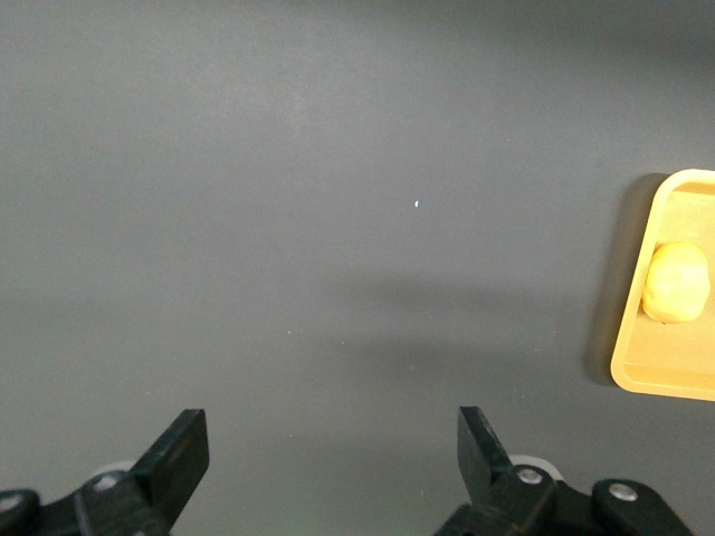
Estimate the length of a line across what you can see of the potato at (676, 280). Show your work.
Actual size ~ 8.9 cm
Edges: (676, 242), (676, 323)
Size in the image = 323 - 242 = 81 px
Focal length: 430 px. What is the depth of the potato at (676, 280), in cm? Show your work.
Distance = focal length * actual size / size in the image = 430 * 8.9 / 81 = 47.2 cm
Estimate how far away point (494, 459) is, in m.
0.116
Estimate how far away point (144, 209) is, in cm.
50.8
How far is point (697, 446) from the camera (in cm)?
56.5
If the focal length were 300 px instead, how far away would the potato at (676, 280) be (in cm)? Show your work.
Distance = focal length * actual size / size in the image = 300 * 8.9 / 81 = 33.0 cm
